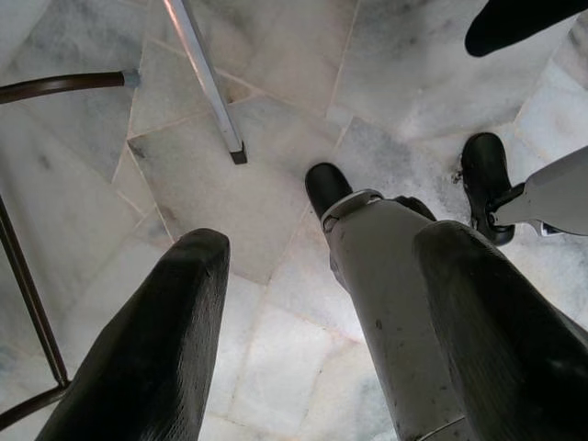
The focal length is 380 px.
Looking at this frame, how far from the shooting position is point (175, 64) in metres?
0.581

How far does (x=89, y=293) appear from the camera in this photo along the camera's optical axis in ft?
2.133

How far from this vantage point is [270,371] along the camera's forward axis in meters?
0.678

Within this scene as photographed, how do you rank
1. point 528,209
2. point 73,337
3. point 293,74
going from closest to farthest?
point 528,209
point 293,74
point 73,337

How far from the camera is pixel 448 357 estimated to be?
0.088m

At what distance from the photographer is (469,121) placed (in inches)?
23.83

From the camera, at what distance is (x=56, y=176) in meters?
0.613

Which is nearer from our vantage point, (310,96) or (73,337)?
(310,96)

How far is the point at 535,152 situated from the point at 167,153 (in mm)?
612

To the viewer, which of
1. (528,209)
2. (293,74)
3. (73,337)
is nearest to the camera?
(528,209)

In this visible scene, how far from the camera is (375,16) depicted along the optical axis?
0.574 metres

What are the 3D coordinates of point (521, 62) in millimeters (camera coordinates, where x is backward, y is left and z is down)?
(-591, -359, -252)

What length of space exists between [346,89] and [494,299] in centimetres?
57.3

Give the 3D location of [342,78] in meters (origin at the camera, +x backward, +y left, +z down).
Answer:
(-0.590, -0.070, -0.225)

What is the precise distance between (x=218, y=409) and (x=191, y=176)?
0.435 m

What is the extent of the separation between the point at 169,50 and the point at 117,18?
0.303ft

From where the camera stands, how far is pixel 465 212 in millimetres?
632

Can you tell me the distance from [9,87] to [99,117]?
12.6 cm

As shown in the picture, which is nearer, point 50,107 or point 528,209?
point 528,209

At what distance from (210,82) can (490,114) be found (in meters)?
0.451

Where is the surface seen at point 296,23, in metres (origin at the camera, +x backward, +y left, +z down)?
(-0.573, 0.003, -0.305)

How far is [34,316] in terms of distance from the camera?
524 mm
